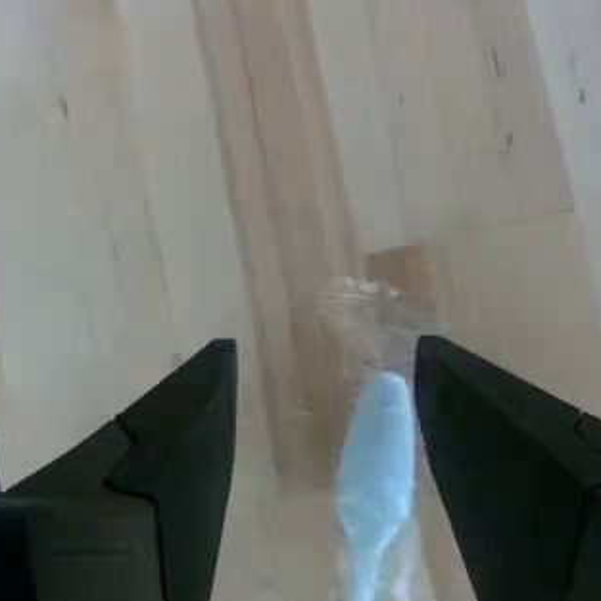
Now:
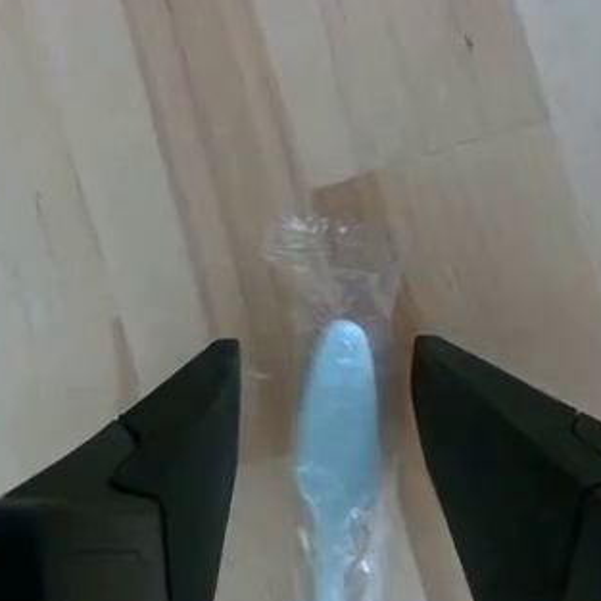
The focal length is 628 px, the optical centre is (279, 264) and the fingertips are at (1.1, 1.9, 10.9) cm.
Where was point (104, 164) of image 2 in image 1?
[179, 216]
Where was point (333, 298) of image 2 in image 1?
[378, 352]
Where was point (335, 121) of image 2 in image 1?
[389, 198]
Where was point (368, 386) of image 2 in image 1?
[407, 430]
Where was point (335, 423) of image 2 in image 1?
[374, 460]
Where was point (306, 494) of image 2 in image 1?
[345, 523]
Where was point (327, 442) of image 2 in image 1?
[365, 476]
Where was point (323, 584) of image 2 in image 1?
out of view
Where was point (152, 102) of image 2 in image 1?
[228, 168]
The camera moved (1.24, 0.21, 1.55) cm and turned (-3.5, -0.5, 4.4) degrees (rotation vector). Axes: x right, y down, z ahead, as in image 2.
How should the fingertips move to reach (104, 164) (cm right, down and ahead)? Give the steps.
Match in image 1: (179, 216)
Lens distortion: small
Without the rotation = (179, 216) rotated by (3.5, 0.5, -4.4) degrees = (179, 185)
Disparity in x = 179 - 104 = 75 px
Pixels from centre = 179 - 279 = -100 px
Depth = (focal length * move right - pixels from centre * move ahead) / disparity = (628 * 1.24 - (-100) * 1.55) / 75 = (778.72 - (-155)) / 75 = 933.72 / 75 = 12.4 cm
Right of the camera = (x - centre x) * depth / focal length = (104 - 279) * 12.4 / 628 = -3.5 cm
Down from the camera = (y - centre y) * depth / focal length = (164 - 264) * 12.4 / 628 = -2.0 cm
Offset = (right, down, depth) - fingertips = (-3.5, -2.0, 12.4) - (1.1, 1.9, 10.9) = (-4.6, -3.9, 1.5) cm
Between the fingers? no
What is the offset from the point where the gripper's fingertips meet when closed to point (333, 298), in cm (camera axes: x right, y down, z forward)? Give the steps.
Match in image 1: (378, 352)
Lens distortion: small
Without the rotation = (378, 352) rotated by (3.5, 0.5, -4.4) degrees = (388, 305)
Disparity in x = 388 - 333 = 55 px
Pixels from centre = 388 - 279 = 109 px
Depth = (focal length * move right - pixels from centre * move ahead) / disparity = (628 * 1.24 - 109 * 1.55) / 55 = (778.72 - 168.95) / 55 = 609.77 / 55 = 11.1 cm
Right of the camera = (x - centre x) * depth / focal length = (333 - 279) * 11.1 / 628 = 1.0 cm
Down from the camera = (y - centre y) * depth / focal length = (298 - 264) * 11.1 / 628 = 0.6 cm
Offset = (right, down, depth) - fingertips = (1.0, 0.6, 11.1) - (1.1, 1.9, 10.9) = (-0.1, -1.3, 0.2) cm
Between the fingers? maybe
